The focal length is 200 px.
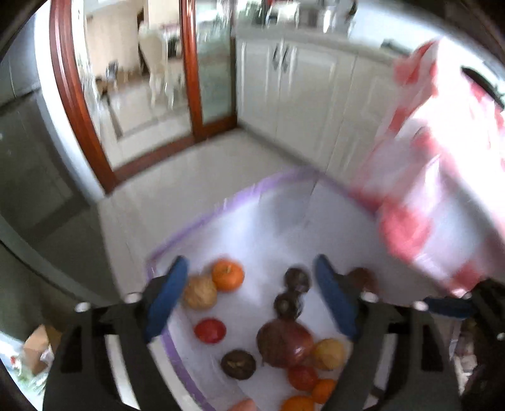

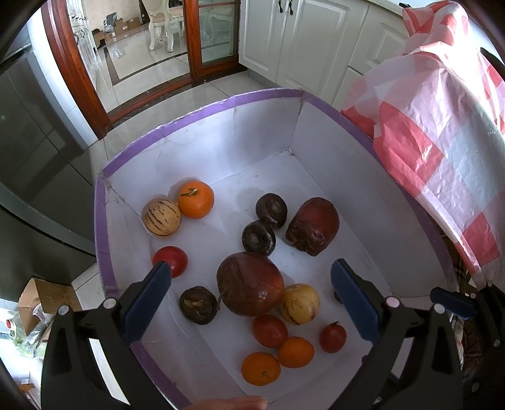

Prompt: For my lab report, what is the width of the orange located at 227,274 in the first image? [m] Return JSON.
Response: {"answer_m": 0.042}

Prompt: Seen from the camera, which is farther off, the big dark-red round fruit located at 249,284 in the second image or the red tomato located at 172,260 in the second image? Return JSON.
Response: {"answer": "red tomato"}

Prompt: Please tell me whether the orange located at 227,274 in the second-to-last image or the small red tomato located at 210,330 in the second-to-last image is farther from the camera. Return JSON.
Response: {"answer": "orange"}

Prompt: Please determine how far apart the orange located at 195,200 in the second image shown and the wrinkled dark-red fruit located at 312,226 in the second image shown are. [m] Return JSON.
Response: {"answer_m": 0.128}

